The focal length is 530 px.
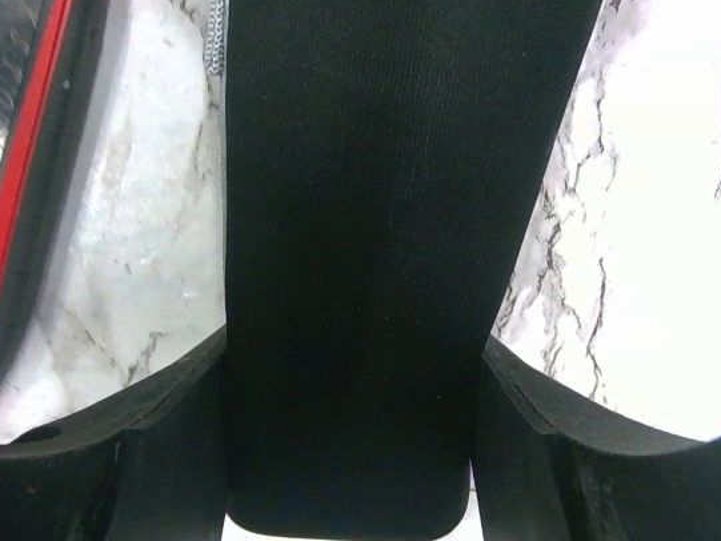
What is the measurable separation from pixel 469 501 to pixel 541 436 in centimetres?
14.6

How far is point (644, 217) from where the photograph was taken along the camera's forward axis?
17.6cm

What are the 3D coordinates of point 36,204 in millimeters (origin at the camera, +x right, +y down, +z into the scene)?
(-81, -17, 133)

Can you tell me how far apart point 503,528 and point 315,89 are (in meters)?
0.09

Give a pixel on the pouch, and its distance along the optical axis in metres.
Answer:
[373,184], 0.100 metres

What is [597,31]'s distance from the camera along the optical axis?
0.15 metres

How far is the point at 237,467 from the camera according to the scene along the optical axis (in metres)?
0.12

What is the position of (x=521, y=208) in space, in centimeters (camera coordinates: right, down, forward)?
(3.2, -1.2, 10.3)

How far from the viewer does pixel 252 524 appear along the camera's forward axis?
13.2 centimetres

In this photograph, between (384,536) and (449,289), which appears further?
(384,536)

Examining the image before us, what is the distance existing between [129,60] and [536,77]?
0.10 meters

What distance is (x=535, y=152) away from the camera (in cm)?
9.9

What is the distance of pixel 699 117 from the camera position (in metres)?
0.17

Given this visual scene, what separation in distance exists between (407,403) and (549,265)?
0.09 meters

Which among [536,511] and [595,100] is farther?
[595,100]

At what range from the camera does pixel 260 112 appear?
0.10 m

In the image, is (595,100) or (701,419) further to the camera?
(701,419)

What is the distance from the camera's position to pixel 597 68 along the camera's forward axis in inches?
6.19
